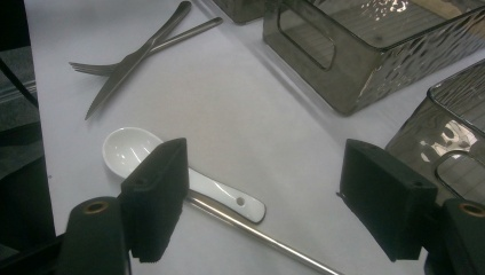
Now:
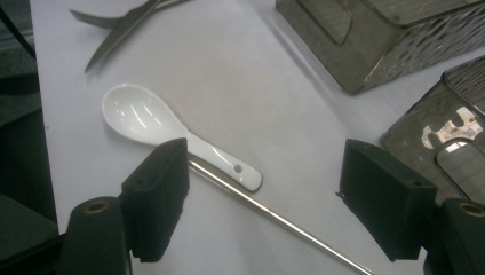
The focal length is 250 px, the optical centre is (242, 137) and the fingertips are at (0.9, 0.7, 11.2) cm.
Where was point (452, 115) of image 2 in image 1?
[444, 128]
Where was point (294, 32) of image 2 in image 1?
[283, 61]
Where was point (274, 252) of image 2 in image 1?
out of view
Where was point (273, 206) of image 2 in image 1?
[280, 237]
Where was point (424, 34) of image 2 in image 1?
[406, 53]
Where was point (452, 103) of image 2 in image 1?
[442, 117]
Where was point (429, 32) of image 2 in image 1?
[410, 51]
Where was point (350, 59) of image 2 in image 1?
[339, 81]
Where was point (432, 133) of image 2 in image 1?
[429, 147]
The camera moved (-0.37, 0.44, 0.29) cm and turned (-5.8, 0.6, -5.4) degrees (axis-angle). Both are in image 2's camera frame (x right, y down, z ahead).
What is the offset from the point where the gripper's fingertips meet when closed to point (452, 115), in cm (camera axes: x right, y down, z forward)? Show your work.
Same point in image 1: (444, 128)
Lens distortion: small
Without the rotation = (444, 128) rotated by (5.8, -0.6, 5.4) degrees = (442, 122)
Disparity in x = 442 - 452 = -10 px
Pixels from centre = 442 - 242 = 200 px
Depth = (focal length · move right - pixels from centre · move ahead) / disparity = (250 · (-0.37) - 200 · 0.29) / (-10) = (-92.5 - 58) / (-10) = -150.5 / (-10) = 15.1 cm
Right of the camera ≈ 12.9 cm
Down from the camera ≈ -1.4 cm
Offset = (right, down, depth) - fingertips = (12.9, -1.4, 15.1) - (0.9, 0.7, 11.2) = (12.0, -2.1, 3.9) cm
Between the fingers? no
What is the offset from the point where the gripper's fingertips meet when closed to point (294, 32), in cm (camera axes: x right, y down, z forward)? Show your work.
Same point in image 1: (283, 61)
Lens distortion: small
Without the rotation = (283, 61) rotated by (5.8, -0.6, 5.4) degrees = (290, 37)
Disparity in y = 37 - 32 = 5 px, too small to triangulate
Depth by eye ≈ 27.3 cm
Right of the camera ≈ 5.8 cm
Down from the camera ≈ -11.6 cm
Offset = (right, down, depth) - fingertips = (5.8, -11.6, 27.3) - (0.9, 0.7, 11.2) = (4.9, -12.3, 16.1) cm
Between the fingers? no
